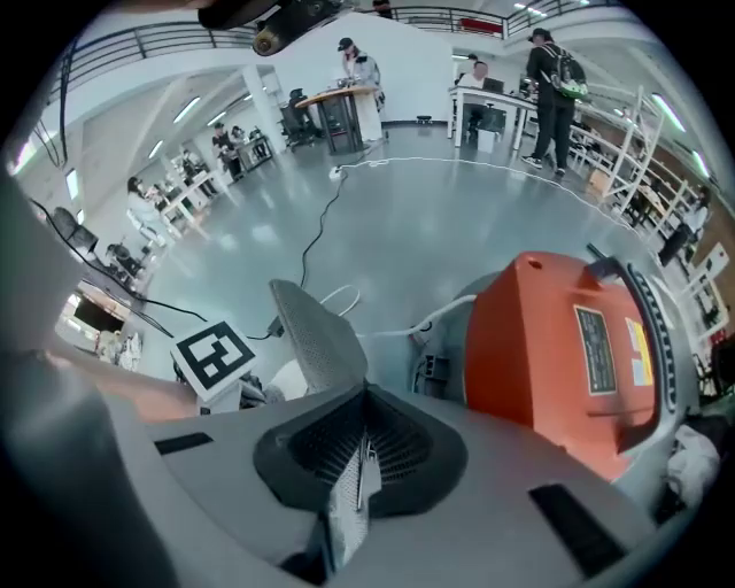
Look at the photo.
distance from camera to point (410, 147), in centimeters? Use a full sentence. In camera coordinates, point (410, 147) has a depth of 164.4 centimeters.
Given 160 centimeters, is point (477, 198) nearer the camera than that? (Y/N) Y
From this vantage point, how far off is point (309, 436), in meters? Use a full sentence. Along the camera's viewing axis, point (309, 436) is 0.059 meters out.
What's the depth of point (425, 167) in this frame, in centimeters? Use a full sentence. In camera coordinates, point (425, 167) has a depth of 126.6 centimeters.
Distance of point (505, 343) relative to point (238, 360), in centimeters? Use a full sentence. The 3D distance between point (238, 360) and point (505, 343) comes to 20.1 centimeters.
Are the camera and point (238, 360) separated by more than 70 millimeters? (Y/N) Y
